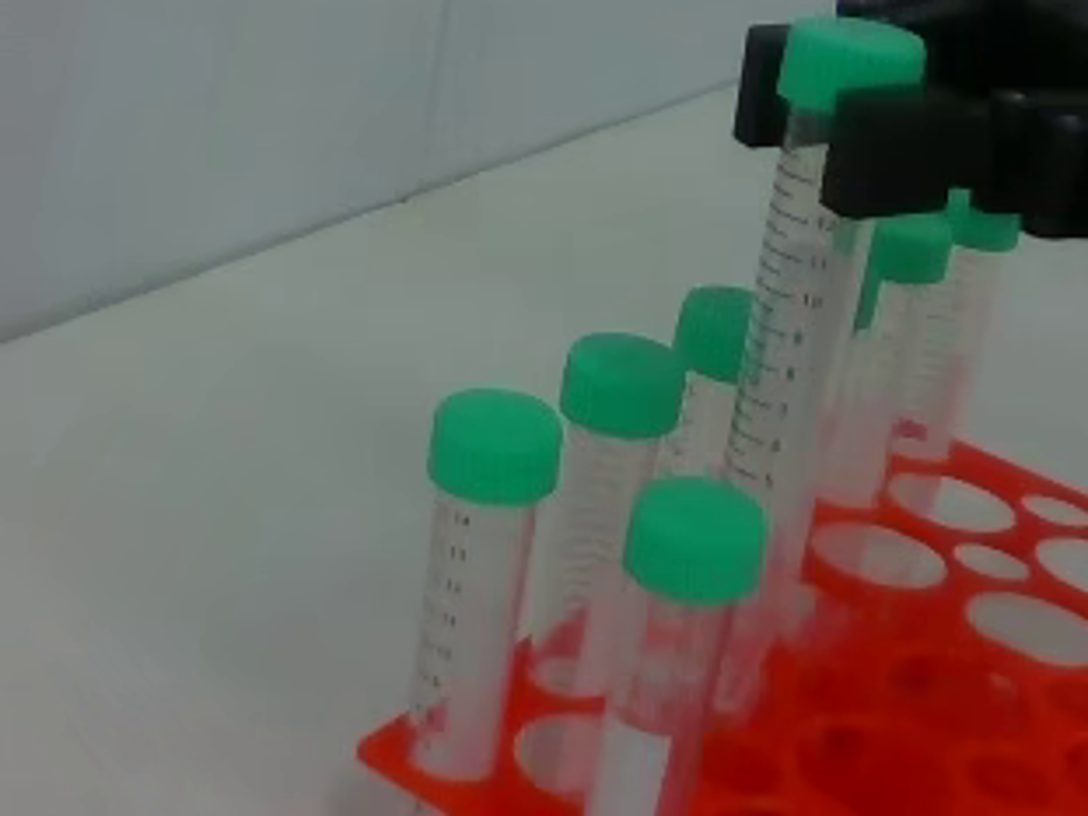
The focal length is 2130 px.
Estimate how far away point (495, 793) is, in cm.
35.2
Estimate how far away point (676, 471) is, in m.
0.389
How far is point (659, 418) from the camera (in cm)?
35.6
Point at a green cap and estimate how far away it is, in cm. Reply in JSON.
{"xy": [498, 443], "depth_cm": 32.5}
